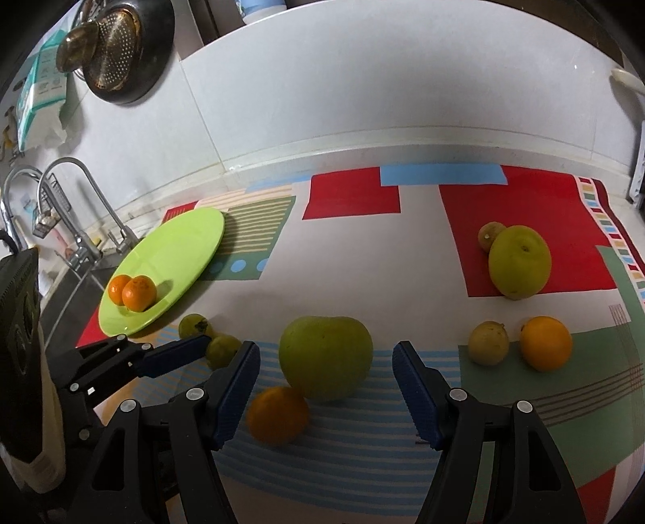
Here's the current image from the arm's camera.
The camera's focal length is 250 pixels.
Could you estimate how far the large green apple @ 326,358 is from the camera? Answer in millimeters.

It's about 108 mm away.

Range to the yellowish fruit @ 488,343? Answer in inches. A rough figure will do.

I'd estimate 4 in.

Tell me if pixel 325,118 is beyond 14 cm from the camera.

Yes.

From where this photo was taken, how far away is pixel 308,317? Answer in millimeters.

I'd estimate 127 mm.

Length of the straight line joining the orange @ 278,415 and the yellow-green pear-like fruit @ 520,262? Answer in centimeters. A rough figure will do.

roughly 16 cm

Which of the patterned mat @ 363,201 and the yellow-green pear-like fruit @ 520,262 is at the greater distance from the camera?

The patterned mat lies farther out.

